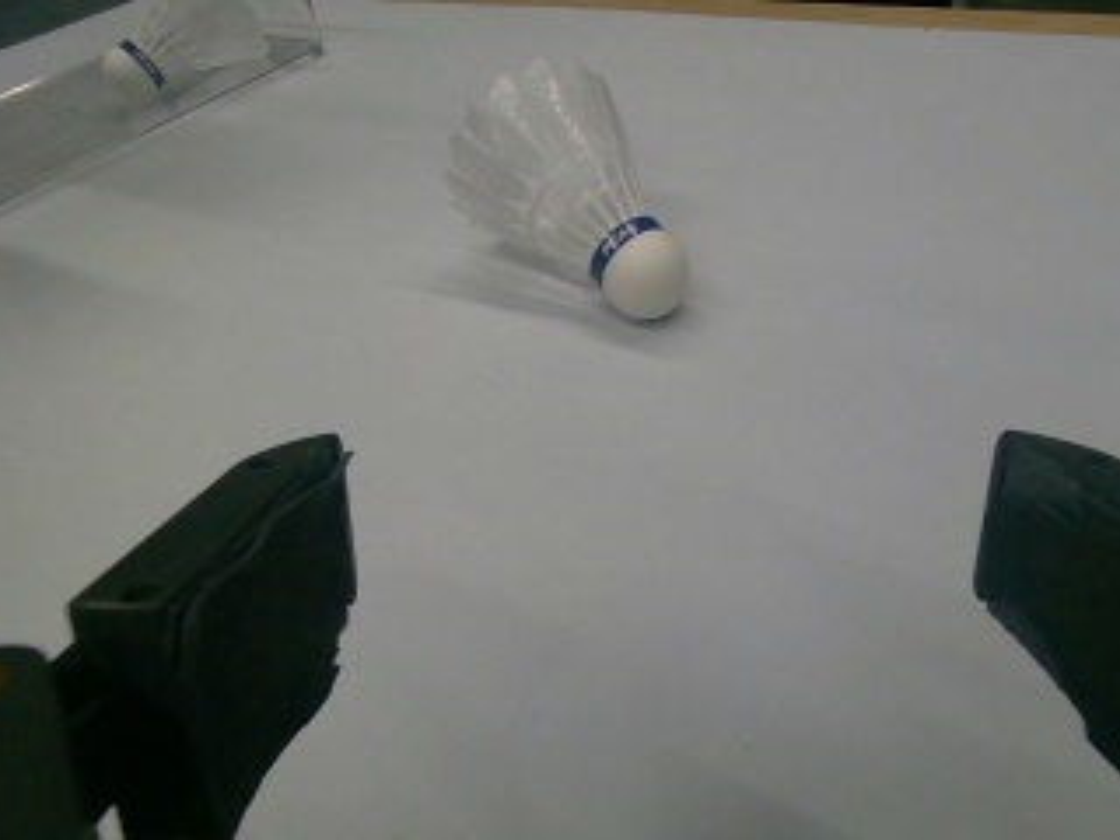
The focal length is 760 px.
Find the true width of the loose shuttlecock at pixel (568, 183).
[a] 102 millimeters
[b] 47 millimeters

b

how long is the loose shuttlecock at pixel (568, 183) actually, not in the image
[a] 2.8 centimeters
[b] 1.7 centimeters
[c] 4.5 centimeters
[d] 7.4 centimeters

d

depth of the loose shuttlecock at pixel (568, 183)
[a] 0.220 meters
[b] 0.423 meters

a

